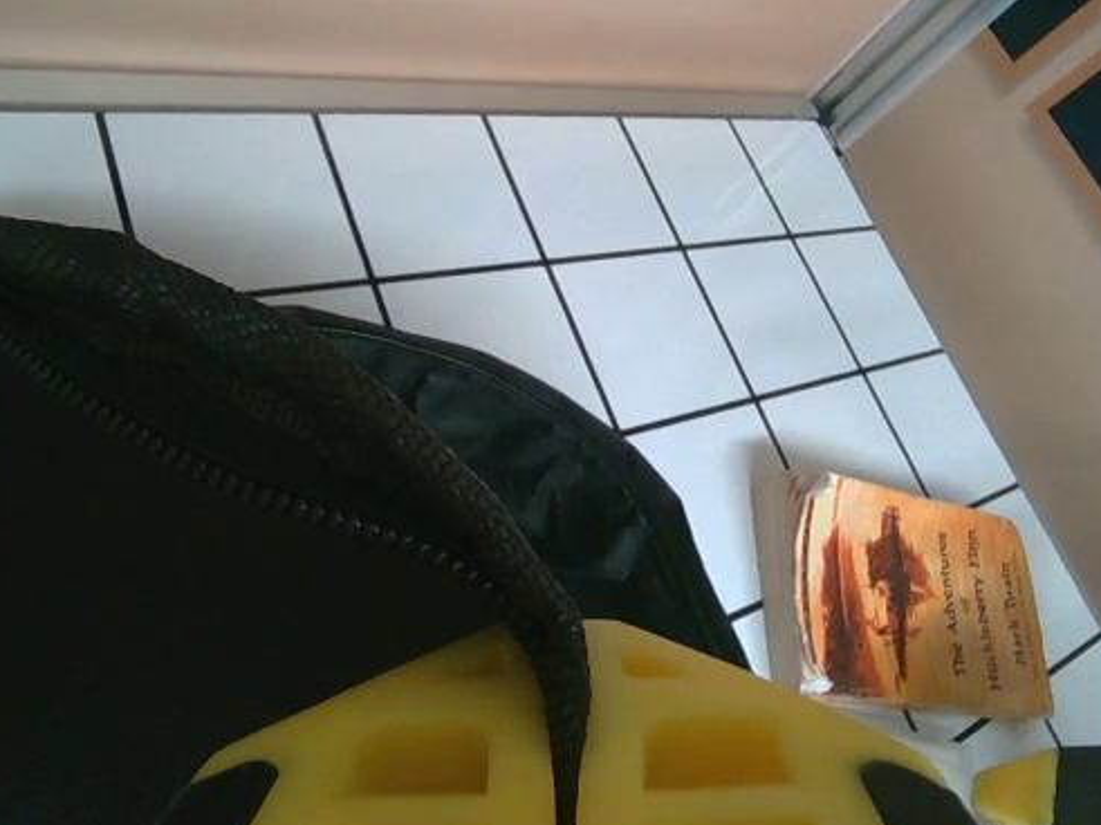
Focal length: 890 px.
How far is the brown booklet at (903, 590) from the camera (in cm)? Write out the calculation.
Real size ≈ 11.0 cm
Endpoints: (890, 705), (914, 495)
Apparent size = √((914 − 890)² + (705 − 495)²) = 211 px
Depth = focal length × real size ÷ apparent size = 890 × 11.0 ÷ 211 = 46.4 cm
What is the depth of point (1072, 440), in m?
0.62
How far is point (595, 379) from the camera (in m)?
0.45
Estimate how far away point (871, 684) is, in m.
0.42
